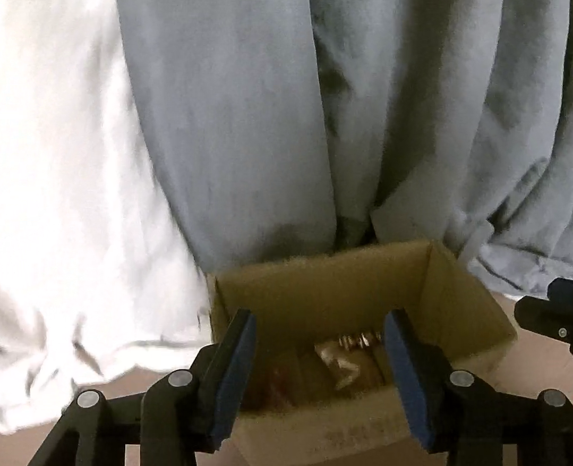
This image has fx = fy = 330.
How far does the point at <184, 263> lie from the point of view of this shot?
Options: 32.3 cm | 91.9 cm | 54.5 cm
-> 32.3 cm
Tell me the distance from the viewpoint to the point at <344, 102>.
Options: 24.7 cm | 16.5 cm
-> 24.7 cm
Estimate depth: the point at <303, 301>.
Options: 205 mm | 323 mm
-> 323 mm
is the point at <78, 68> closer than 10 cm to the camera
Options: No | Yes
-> No
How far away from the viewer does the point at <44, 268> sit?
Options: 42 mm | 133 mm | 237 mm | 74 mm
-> 237 mm
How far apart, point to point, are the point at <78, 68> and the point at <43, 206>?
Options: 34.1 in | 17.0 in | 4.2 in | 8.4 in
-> 4.2 in
